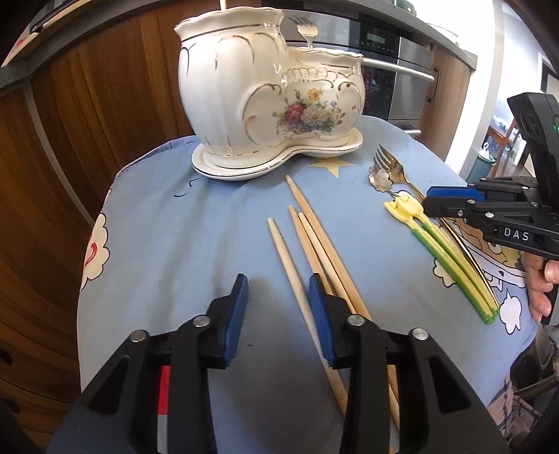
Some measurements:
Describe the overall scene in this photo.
A table covered with a blue patterned cloth holds a white floral ceramic container, several chopsticks and some metal cutlery. Black gripper fingers reach in from the bottom, and another black gripper device is held by a hand on the right. Wooden cabinets and a built-in appliance are visible in the background.

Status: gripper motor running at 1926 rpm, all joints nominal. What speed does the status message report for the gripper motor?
The gripper motor is reported to be running at 1926 rpm.

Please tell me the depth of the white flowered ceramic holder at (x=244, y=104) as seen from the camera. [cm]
about 12.8 centimeters

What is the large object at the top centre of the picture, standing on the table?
A white ceramic utensil holder

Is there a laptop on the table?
No, there isn't.

